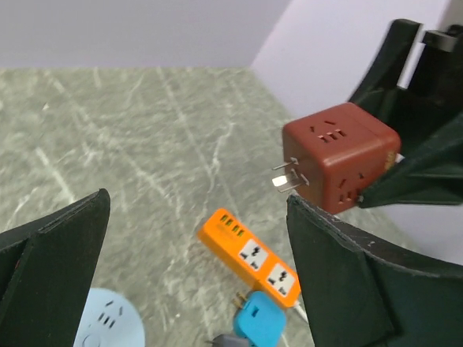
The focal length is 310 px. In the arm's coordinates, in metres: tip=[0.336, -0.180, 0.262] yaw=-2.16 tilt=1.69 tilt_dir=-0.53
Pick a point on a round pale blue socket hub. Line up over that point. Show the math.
Round pale blue socket hub: pixel (111, 326)
Going straight down, the gripper lands at: (101, 337)
Error right in the picture ≈ 0.006 m
Error up in the picture ≈ 0.010 m
Picture right, in the arm's axes = (cos(yaw), sin(yaw)) = (cos(-2.16), sin(-2.16)) = (-0.556, -0.831)
Picture up, in the arm's axes = (-sin(yaw), cos(yaw)) = (0.831, -0.556)
Move = error right · picture right + error up · picture up = 0.006 · (-0.556, -0.831) + 0.010 · (0.831, -0.556) = (0.005, -0.011) m
Goal = tip + move = (0.336, -0.180) + (0.005, -0.011) = (0.341, -0.191) m
Distance to move = √(0.005² + (-0.011)²) = 0.012 m
Lined up before moving (within 0.02 m)? 0.012 < 0.02, so yes
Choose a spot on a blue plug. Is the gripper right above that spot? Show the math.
Blue plug: pixel (260, 321)
Going straight down, the gripper lands at: (101, 337)
Error right in the picture ≈ 0.187 m
Error up in the picture ≈ 0.051 m
Picture right, in the arm's axes = (cos(yaw), sin(yaw)) = (cos(-2.16), sin(-2.16)) = (-0.556, -0.831)
Picture up, in the arm's axes = (-sin(yaw), cos(yaw)) = (0.831, -0.556)
Move = error right · picture right + error up · picture up = 0.187 · (-0.556, -0.831) + 0.051 · (0.831, -0.556) = (-0.062, -0.184) m
Goal = tip + move = (0.336, -0.180) + (-0.062, -0.184) = (0.274, -0.364) m
Distance to move = √((-0.062)² + (-0.184)²) = 0.194 m
Lined up (within 0.02 m)? 0.194 ≥ 0.02, so no
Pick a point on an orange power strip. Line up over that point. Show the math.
Orange power strip: pixel (223, 234)
Going straight down, the gripper lands at: (101, 337)
Error right in the picture ≈ 0.127 m
Error up in the picture ≈ 0.149 m
Picture right, in the arm's axes = (cos(yaw), sin(yaw)) = (cos(-2.16), sin(-2.16)) = (-0.556, -0.831)
Picture up, in the arm's axes = (-sin(yaw), cos(yaw)) = (0.831, -0.556)
Move = error right · picture right + error up · picture up = 0.127 · (-0.556, -0.831) + 0.149 · (0.831, -0.556) = (0.053, -0.188) m
Goal = tip + move = (0.336, -0.180) + (0.053, -0.188) = (0.389, -0.368) m
Distance to move = √(0.053² + (-0.188)²) = 0.195 m
Lined up before moving (within 0.02 m)? 0.195 ≥ 0.02, so no
